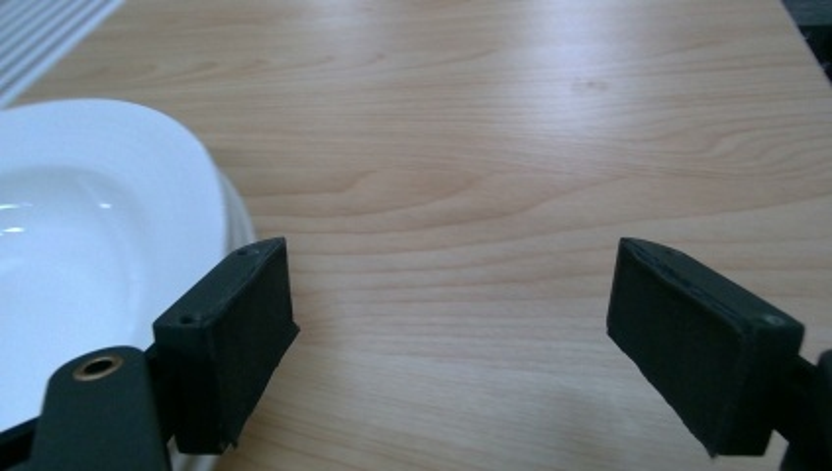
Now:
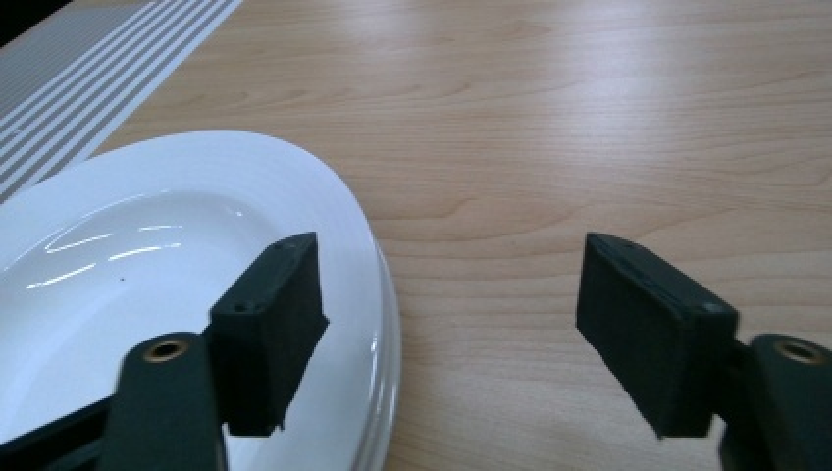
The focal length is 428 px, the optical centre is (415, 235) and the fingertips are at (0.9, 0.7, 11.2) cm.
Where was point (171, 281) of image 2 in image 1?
[28, 267]
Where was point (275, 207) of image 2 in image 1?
[146, 189]
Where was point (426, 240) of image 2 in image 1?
[321, 215]
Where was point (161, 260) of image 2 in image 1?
[13, 243]
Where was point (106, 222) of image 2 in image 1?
out of view
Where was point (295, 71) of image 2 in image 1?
[207, 42]
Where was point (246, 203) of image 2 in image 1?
[119, 182]
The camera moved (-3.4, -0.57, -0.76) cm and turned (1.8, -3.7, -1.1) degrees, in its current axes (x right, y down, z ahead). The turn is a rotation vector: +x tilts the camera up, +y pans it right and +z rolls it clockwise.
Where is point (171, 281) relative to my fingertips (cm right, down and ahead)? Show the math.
In image 1: (28, 267)
Lens distortion: small
With the camera's turn undone = (28, 267) rotated by (-1.8, 3.7, 1.1) degrees = (74, 272)
Shift in x = 74 − 171 = -97 px
Pixels from centre = 74 − 415 = -341 px
Depth = (focal length × move right − pixels from centre × move ahead) / shift = (428 × (-3.4) − (-341) × (-0.76)) / (-97) = (-1455.2 − 259.16) / (-97) = -1714.36 / (-97) = 17.7 cm
Right of the camera = (x − centre x) × depth / focal length = (171 − 415) × 17.7 / 428 = -10.1 cm
Down from the camera = (y − centre y) × depth / focal length = (281 − 235) × 17.7 / 428 = 1.9 cm
Offset = (right, down, depth) − fingertips = (-10.1, 1.9, 17.7) − (0.9, 0.7, 11.2) = (-11.0, 1.2, 6.5) cm
Between the fingers? no
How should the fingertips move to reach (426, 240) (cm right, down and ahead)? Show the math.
In image 1: (321, 215)
Lens distortion: small
With the camera's turn undone = (321, 215) rotated by (-1.8, 3.7, 1.1) degrees = (350, 227)
Shift in x = 350 − 426 = -76 px
Pixels from centre = 350 − 415 = -65 px
Depth = (focal length × move right − pixels from centre × move ahead) / shift = (428 × (-3.4) − (-65) × (-0.76)) / (-76) = (-1455.2 − 49.4) / (-76) = -1504.6 / (-76) = 19.8 cm
Right of the camera = (x − centre x) × depth / focal length = (426 − 415) × 19.8 / 428 = 0.5 cm
Down from the camera = (y − centre y) × depth / focal length = (240 − 235) × 19.8 / 428 = 0.2 cm
Offset = (right, down, depth) − fingertips = (0.5, 0.2, 19.8) − (0.9, 0.7, 11.2) = (-0.4, -0.5, 8.6) cm
Between the fingers? no
